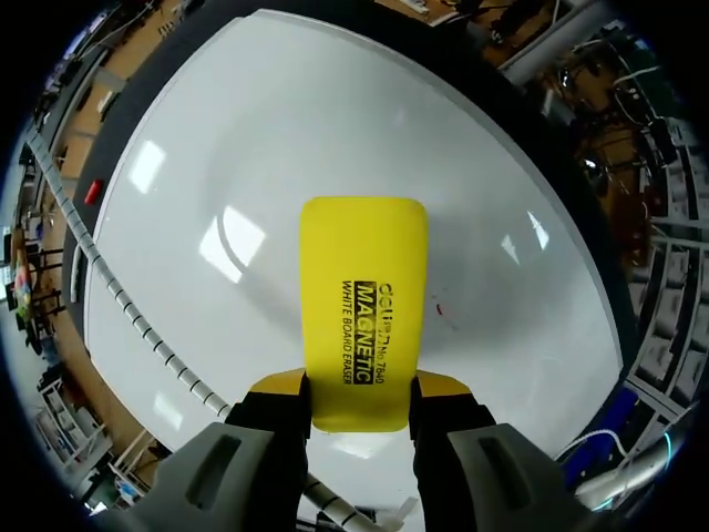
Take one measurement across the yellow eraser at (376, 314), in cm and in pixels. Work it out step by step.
Physical size ≈ 4.4 cm
Endpoints: (302, 314), (422, 314)
Size in pixels = 422 - 302 = 120 px
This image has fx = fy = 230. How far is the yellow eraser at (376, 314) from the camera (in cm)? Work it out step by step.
Distance = focal length · physical size / size in pixels = 230 · 4.4 / 120 = 8.4 cm
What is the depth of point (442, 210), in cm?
16.0
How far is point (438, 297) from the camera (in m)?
0.17
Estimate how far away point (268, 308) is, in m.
0.17
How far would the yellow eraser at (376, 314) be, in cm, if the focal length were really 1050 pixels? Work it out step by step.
Distance = focal length · physical size / size in pixels = 1050 · 4.4 / 120 = 38.5 cm
